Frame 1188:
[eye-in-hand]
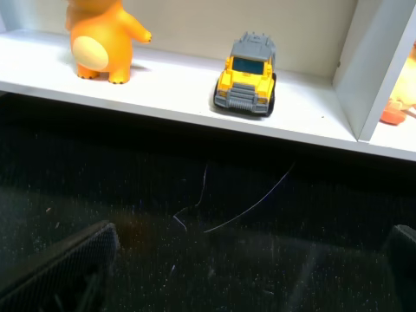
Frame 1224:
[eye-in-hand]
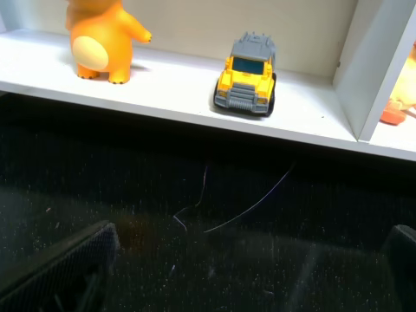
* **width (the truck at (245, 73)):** 5 cm
